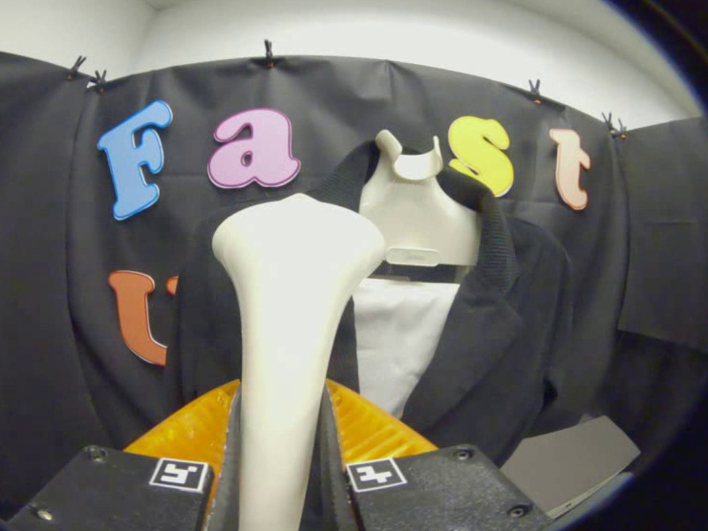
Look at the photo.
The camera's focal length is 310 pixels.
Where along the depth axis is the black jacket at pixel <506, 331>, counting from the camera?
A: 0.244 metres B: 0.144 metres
A
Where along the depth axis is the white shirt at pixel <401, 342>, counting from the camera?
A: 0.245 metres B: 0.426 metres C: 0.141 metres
A
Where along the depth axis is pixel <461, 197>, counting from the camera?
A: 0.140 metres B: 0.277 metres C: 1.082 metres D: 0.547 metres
B
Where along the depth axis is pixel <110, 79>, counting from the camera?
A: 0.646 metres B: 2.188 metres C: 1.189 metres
A
